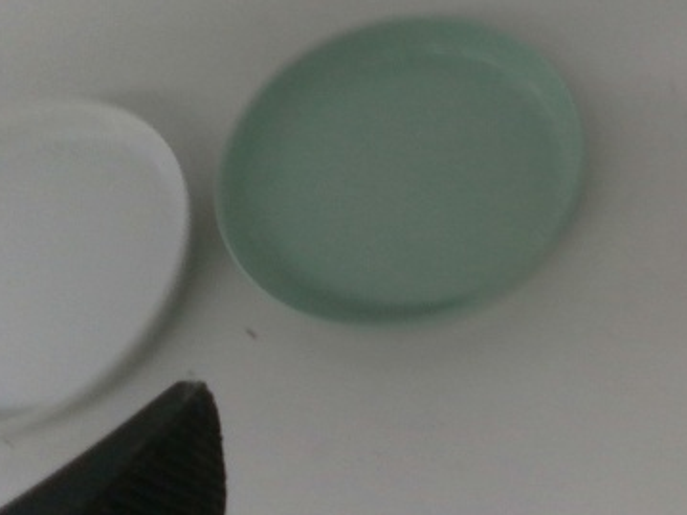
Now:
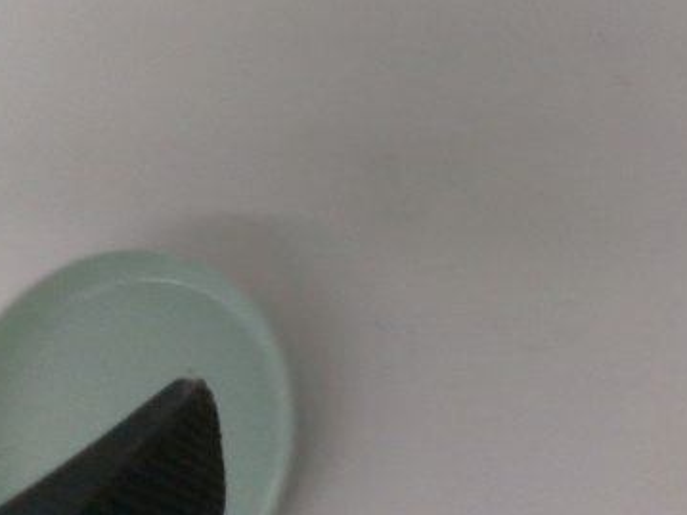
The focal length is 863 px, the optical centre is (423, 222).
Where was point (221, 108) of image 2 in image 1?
[97, 20]
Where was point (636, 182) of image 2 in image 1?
[466, 12]
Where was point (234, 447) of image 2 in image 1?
[117, 260]
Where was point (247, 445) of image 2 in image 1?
[130, 256]
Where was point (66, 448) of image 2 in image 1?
out of view
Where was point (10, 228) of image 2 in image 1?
out of view
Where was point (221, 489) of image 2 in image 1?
on the gripper
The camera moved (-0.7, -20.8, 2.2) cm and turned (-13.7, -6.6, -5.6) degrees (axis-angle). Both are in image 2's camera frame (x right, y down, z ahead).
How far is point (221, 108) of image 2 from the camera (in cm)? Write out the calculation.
In image 1: (97, 20)
Lens distortion: small
Without the rotation = (97, 20) rotated by (13.7, 6.6, 5.6) degrees = (214, -232)
Disparity in y = -232 - 108 = -340 px
Pixels from centre = -232 - 222 = -454 px
Depth = (focal length × move down - pixels from centre × move ahead) / disparity = (863 × (-20.8) - (-454) × 2.2) / (-340) = (-17950.4 - (-998.8)) / (-340) = -16951.6 / (-340) = 49.9 cm
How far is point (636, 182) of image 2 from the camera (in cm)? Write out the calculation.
In image 1: (466, 12)
Lens distortion: small
Without the rotation = (466, 12) rotated by (13.7, 6.6, 5.6) degrees = (609, -219)
Disparity in y = -219 - 182 = -401 px
Pixels from centre = -219 - 222 = -441 px
Depth = (focal length × move down - pixels from centre × move ahead) / disparity = (863 × (-20.8) - (-441) × 2.2) / (-401) = (-17950.4 - (-970.2)) / (-401) = -16980.2 / (-401) = 42.3 cm
